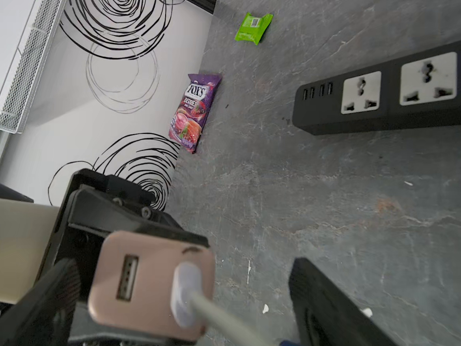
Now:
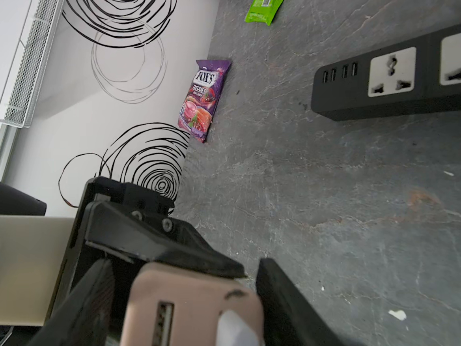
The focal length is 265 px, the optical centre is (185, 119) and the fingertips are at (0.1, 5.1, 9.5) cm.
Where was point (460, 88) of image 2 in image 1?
[416, 108]
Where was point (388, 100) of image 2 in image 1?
[358, 117]
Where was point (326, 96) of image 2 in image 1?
[305, 112]
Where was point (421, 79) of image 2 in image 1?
[385, 99]
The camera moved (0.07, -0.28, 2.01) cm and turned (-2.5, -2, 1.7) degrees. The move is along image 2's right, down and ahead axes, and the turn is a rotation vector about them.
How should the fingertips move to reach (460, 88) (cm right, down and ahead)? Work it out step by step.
In image 1: (416, 108)
Lens distortion: small
Without the rotation = (416, 108) rotated by (2.5, 2, -1.7) degrees = (433, 89)
Shift in x = 433 - 460 = -27 px
Pixels from centre = 433 - 185 = 248 px
Depth = (focal length * move right - pixels from centre * move ahead) / shift = (265 * 0.07 - 248 * 2.01) / (-27) = (18.55 - 498.48) / (-27) = -479.93 / (-27) = 17.8 cm
Right of the camera ≈ 18.6 cm
Down from the camera ≈ -1.9 cm
Offset = (right, down, depth) - fingertips = (18.6, -1.9, 17.8) - (0.1, 5.1, 9.5) = (18.5, -7.0, 8.3) cm
Would the fingertips close on that exact spot? no
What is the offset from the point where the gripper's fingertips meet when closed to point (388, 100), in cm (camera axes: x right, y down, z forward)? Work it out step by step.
In image 1: (358, 117)
Lens distortion: small, but non-square pixels can throw off triangulation
Estimated depth ≈ 21.3 cm
Right of the camera = (x - centre x) * depth / focal length = (388 - 185) * 21.3 / 265 = 16.3 cm
Down from the camera = (y - centre y) * depth / focal length = (100 - 119) * 21.3 / 265 = -1.5 cm
Offset = (right, down, depth) - fingertips = (16.3, -1.5, 21.3) - (0.1, 5.1, 9.5) = (16.2, -6.6, 11.8) cm
Would the fingertips close on that exact spot? no
